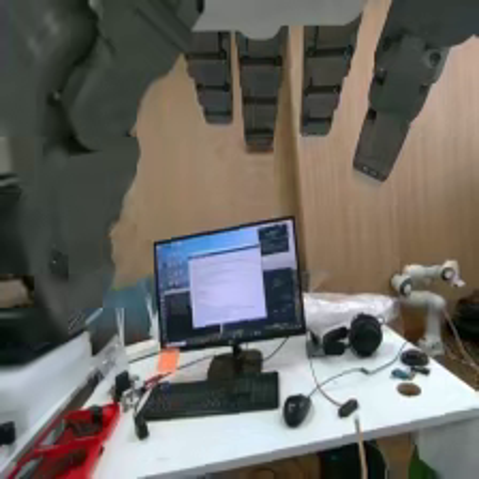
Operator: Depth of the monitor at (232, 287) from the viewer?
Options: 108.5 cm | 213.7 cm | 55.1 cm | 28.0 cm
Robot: 108.5 cm
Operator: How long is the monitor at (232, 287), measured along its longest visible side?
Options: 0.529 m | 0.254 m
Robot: 0.529 m
